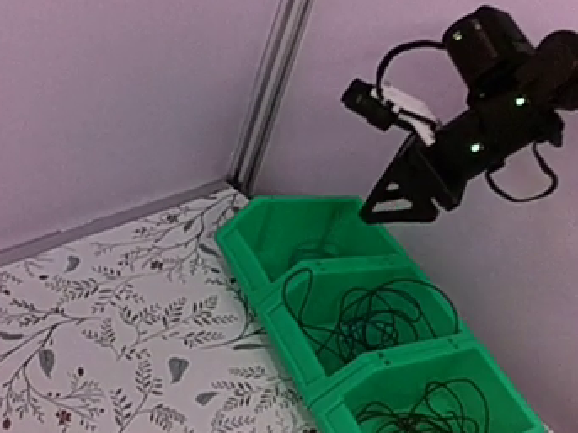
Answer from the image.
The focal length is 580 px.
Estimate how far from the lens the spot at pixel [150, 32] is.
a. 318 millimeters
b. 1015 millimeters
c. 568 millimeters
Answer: c
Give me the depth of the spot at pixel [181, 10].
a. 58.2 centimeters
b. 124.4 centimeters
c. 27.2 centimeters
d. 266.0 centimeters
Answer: a
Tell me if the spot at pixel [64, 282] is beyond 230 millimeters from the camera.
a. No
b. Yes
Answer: b
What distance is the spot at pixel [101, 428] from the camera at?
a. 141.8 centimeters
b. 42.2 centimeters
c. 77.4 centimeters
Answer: b
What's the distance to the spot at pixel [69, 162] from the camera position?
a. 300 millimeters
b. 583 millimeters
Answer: b
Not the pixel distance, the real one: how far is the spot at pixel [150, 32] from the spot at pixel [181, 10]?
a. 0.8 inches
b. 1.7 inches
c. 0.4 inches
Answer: b
